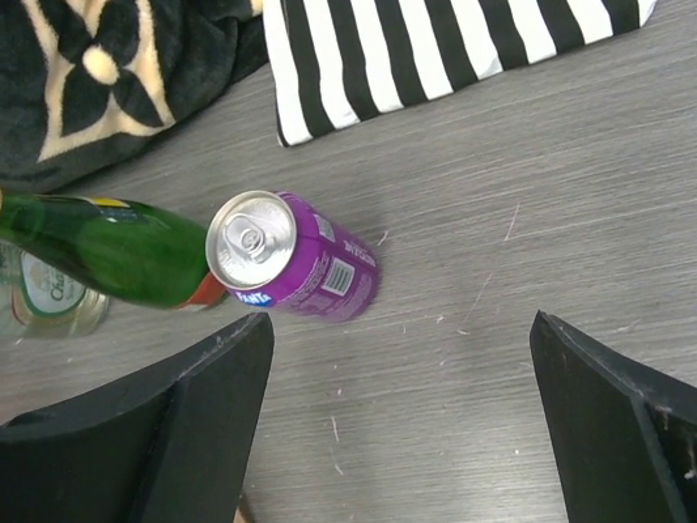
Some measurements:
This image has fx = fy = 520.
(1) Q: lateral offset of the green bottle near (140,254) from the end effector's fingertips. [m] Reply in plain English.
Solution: The off-center distance of the green bottle near (140,254) from the gripper centerline is 0.161 metres left.
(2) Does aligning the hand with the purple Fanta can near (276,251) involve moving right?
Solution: No
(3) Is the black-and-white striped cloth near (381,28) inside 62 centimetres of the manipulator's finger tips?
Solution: Yes
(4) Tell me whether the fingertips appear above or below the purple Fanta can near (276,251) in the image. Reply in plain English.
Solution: The fingertips appear below the purple Fanta can near (276,251) in the image.
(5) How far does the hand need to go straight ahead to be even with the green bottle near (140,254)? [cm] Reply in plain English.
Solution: The forward distance from the fingertips along the gripper's pointing direction to the green bottle near (140,254) is 12.3 centimetres.
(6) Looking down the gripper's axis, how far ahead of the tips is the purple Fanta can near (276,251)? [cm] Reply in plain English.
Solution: To be level with the purple Fanta can near (276,251), the gripper must still advance 9.2 centimetres.
